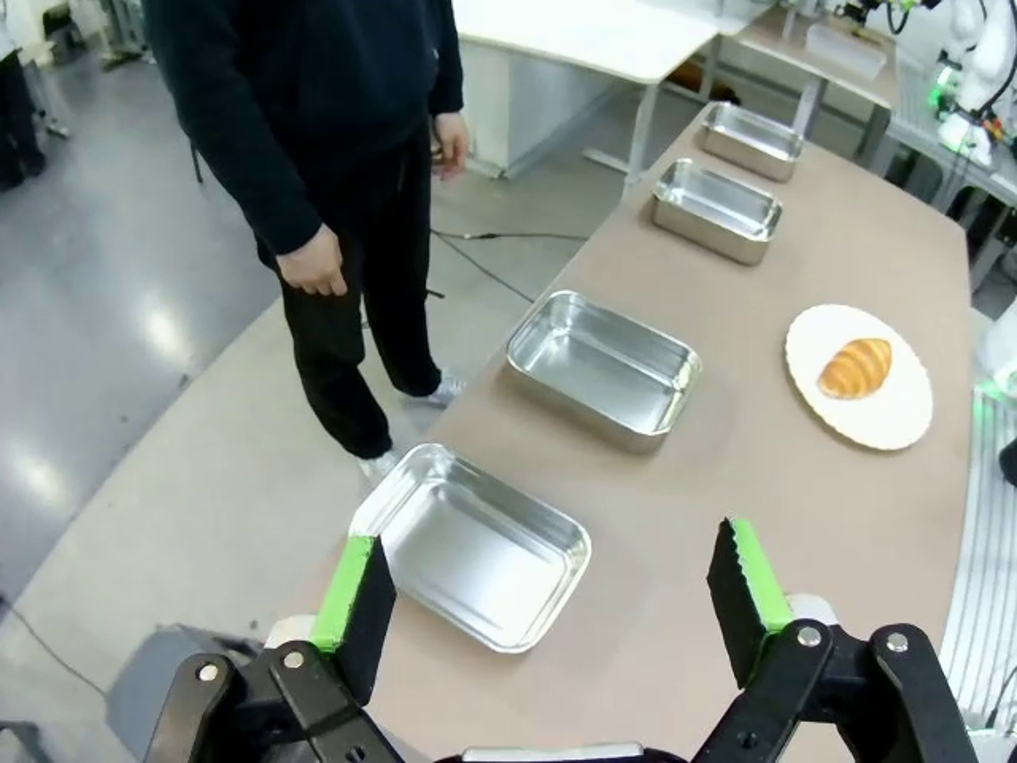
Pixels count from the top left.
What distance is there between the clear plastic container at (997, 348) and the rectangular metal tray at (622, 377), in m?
0.783 m
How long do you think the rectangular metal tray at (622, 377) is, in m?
0.192 m
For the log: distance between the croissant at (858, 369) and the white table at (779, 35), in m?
1.387 m
